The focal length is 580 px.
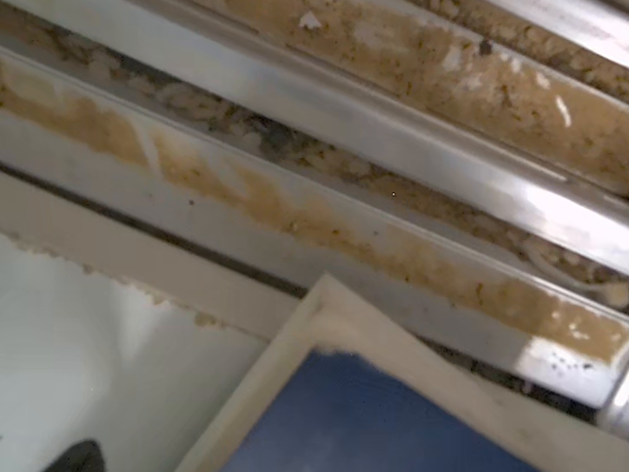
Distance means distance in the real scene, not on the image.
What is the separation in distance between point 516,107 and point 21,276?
112 mm

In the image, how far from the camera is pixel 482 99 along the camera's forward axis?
13.8cm

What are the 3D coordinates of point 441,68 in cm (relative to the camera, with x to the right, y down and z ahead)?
(3.2, -3.9, 13.7)

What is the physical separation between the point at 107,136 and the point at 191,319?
38 mm

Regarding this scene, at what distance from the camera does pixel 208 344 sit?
0.115 meters

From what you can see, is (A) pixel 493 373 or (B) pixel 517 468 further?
(A) pixel 493 373

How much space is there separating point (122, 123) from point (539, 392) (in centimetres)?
10.5

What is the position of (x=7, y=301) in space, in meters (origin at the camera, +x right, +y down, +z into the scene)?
(-0.055, 0.010, 0.116)

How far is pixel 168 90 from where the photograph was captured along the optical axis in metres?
0.121

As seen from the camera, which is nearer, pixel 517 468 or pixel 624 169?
pixel 517 468

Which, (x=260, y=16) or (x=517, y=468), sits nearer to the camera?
(x=517, y=468)

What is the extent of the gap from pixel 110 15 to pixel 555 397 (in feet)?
0.398

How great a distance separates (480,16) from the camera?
136 mm

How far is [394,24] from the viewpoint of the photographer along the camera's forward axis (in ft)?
0.440

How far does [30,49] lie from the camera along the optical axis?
0.119 m

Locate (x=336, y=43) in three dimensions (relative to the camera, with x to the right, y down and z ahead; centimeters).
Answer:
(0.6, -4.4, 13.6)

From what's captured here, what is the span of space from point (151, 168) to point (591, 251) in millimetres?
93

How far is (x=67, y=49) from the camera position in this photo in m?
0.120

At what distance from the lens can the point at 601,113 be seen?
13.8 cm

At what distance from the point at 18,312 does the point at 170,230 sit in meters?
0.030

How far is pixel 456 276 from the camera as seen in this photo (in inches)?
4.93
